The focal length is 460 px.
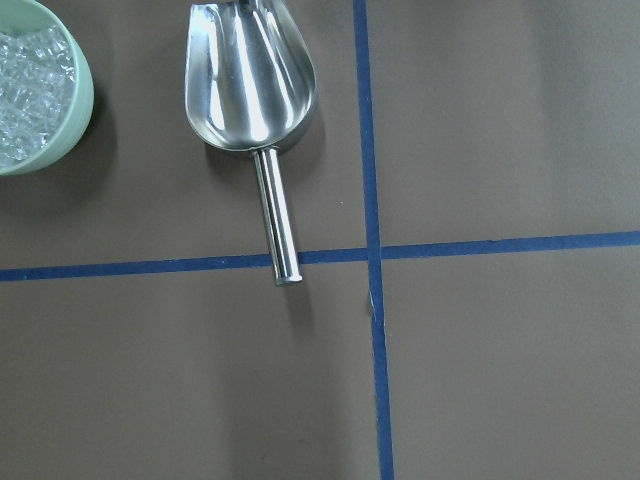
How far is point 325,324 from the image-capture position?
1.157 ft

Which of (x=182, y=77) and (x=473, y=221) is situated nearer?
(x=473, y=221)

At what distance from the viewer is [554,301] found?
0.336m

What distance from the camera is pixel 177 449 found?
0.359 m

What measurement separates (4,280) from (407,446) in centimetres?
35.0

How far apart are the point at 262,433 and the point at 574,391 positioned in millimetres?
231

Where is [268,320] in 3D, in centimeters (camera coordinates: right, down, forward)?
(-4.1, 6.3, 35.8)

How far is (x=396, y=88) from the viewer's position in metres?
0.358

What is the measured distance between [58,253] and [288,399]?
0.222 meters

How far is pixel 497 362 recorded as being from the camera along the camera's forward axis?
13.28 inches

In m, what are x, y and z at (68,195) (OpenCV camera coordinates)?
(-0.209, -0.036, 0.381)

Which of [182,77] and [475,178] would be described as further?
[182,77]

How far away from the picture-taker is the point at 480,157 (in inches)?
13.68

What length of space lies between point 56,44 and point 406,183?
0.939ft

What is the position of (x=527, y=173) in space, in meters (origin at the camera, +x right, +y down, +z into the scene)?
(0.153, -0.048, 0.343)

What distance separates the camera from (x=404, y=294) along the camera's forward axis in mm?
348

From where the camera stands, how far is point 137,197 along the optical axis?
37.5 centimetres

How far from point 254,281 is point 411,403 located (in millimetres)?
149

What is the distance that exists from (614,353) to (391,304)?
16.1 centimetres

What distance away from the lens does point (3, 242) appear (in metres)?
0.385
